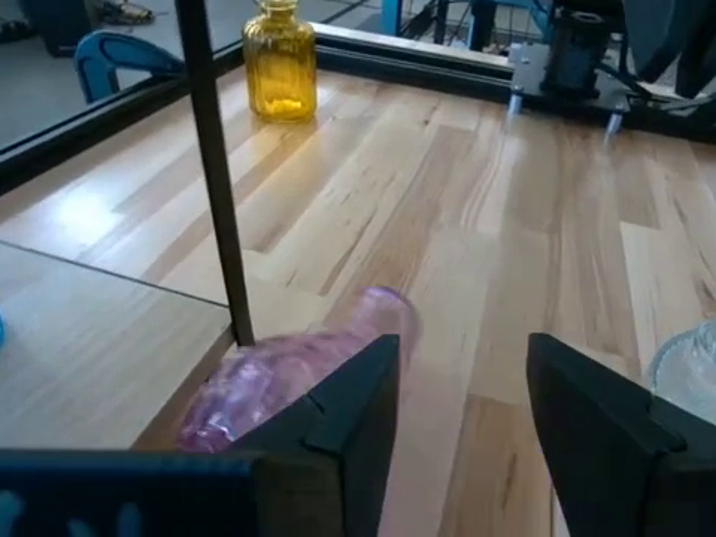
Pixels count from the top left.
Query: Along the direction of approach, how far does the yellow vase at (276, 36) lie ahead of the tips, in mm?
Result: 355 millimeters
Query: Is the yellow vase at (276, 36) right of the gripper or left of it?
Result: left
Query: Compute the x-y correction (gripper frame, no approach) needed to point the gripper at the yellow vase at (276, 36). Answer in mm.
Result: left 139 millimeters / up 105 millimeters
